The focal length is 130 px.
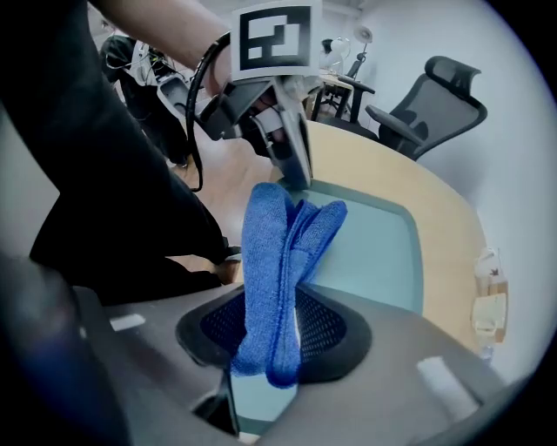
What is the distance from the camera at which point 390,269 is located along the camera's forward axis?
141 millimetres

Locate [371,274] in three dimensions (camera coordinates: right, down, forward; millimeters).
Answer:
(119, 71, 139)

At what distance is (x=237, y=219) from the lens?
1.008m

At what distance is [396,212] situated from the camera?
0.177 m

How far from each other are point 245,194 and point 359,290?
1073 millimetres

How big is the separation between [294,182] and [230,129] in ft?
0.334

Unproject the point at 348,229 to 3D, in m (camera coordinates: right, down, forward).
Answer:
(0.095, 0.014, 0.164)

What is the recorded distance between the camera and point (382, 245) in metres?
0.156

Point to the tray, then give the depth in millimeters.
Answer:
(383, 253), 151 millimeters

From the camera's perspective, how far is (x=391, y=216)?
17.6 cm

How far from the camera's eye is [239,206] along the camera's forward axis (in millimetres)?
1047

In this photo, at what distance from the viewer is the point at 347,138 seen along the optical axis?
261mm

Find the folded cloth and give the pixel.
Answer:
(278, 262)

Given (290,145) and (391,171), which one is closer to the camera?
(290,145)

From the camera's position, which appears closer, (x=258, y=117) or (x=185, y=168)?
(x=258, y=117)

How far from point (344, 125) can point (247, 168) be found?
893mm

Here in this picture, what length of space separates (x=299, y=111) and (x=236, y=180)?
112.3 cm

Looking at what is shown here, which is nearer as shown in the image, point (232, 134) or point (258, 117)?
point (258, 117)

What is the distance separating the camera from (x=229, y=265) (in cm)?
83.4
